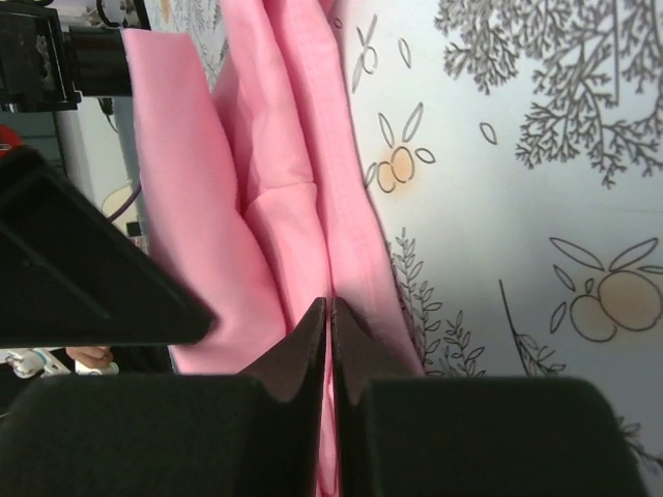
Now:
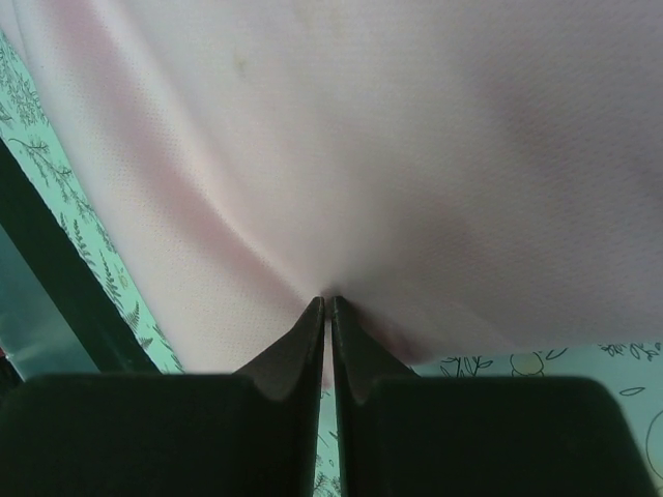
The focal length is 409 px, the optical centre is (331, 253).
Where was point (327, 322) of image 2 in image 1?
on the gripper
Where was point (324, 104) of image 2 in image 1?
hidden
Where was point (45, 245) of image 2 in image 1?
hidden
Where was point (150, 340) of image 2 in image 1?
hidden
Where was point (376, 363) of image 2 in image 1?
on the gripper
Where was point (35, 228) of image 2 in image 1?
hidden
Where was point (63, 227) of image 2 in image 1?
hidden
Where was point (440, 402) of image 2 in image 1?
on the gripper
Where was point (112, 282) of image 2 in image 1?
hidden
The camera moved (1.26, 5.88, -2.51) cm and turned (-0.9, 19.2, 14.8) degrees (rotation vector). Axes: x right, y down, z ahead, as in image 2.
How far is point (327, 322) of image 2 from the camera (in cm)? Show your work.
In image 1: it moves with the camera, so can't triangulate
Depth by eye: about 11.7 cm
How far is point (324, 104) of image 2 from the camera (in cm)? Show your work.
In image 1: hidden, so can't triangulate
Depth by eye: about 11.1 cm
